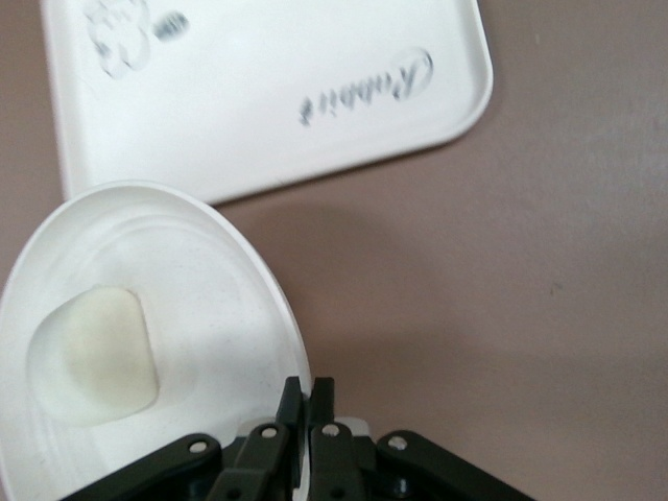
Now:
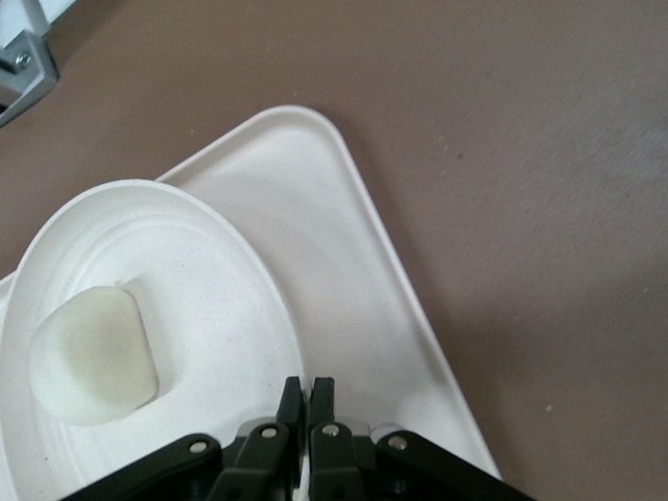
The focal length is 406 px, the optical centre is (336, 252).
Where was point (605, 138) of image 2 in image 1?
out of view
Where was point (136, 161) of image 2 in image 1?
out of view
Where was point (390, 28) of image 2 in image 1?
out of view
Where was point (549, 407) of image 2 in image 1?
[541, 27]
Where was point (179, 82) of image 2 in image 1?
out of view
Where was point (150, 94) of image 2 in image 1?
out of view
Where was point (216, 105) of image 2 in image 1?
out of view
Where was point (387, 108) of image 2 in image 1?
out of view
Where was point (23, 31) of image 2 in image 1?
out of view
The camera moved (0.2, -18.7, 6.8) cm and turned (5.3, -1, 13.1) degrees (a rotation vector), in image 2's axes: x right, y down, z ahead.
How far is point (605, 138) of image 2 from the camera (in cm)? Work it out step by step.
In image 1: out of view, so can't triangulate
Depth: about 15.9 cm
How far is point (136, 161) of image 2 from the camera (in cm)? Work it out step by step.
In image 1: out of view, so can't triangulate
Depth: about 23.4 cm
